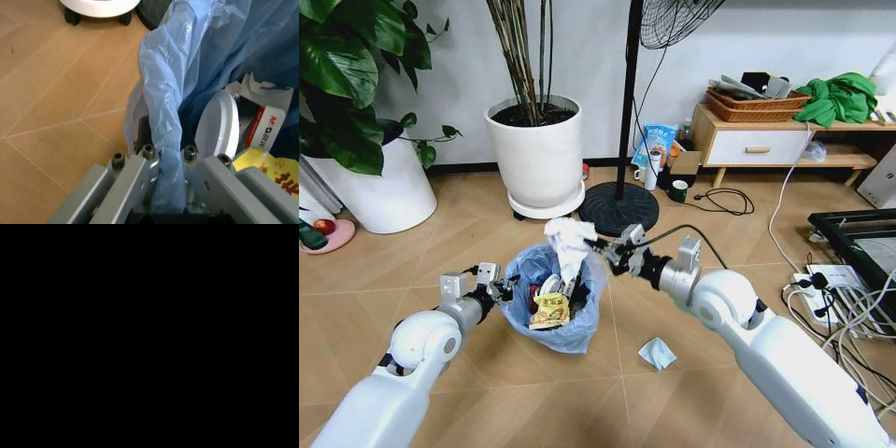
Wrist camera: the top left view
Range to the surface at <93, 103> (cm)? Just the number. 50.6
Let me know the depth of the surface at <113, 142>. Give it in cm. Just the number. 45.9
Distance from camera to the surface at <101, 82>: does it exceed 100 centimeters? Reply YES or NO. NO
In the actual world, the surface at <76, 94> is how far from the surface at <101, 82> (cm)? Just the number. 9.2
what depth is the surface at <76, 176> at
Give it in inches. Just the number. 16.1
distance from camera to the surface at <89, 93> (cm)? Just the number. 52.0
